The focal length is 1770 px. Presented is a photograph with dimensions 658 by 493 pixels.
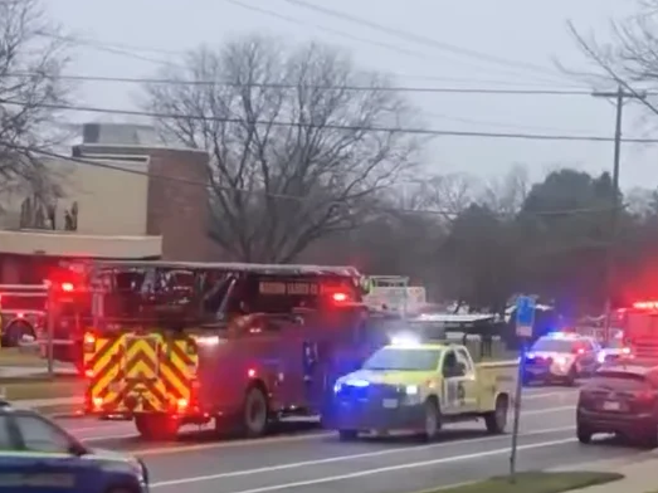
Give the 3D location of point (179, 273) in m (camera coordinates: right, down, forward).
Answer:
(-2.68, 0.49, 32.11)

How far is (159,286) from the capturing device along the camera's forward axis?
31973mm

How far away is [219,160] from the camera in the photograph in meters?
70.2

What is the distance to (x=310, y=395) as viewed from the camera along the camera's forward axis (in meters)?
33.8

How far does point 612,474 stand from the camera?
24.4 meters

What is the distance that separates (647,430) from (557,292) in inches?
1476

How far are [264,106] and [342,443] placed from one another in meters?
39.0

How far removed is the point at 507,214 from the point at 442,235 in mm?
2972

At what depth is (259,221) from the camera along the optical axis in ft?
230

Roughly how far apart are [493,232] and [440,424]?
130 ft

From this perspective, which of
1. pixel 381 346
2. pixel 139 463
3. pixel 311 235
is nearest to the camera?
pixel 139 463

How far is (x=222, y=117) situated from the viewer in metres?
69.2

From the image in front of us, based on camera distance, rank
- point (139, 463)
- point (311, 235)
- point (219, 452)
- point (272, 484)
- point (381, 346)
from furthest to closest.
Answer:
point (311, 235), point (381, 346), point (219, 452), point (272, 484), point (139, 463)

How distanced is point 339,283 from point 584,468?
367 inches

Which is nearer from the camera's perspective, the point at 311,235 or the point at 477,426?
the point at 477,426

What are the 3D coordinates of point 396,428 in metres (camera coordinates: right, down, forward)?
(1.22, 3.26, 31.76)

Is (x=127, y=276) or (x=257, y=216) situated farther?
(x=257, y=216)

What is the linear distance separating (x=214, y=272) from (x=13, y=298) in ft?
123

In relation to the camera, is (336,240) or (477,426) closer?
(477,426)

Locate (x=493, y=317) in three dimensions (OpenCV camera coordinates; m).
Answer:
(4.77, 2.06, 51.24)

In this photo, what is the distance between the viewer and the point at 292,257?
2696 inches

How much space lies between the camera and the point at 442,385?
32.2 meters

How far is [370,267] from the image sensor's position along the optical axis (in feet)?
253
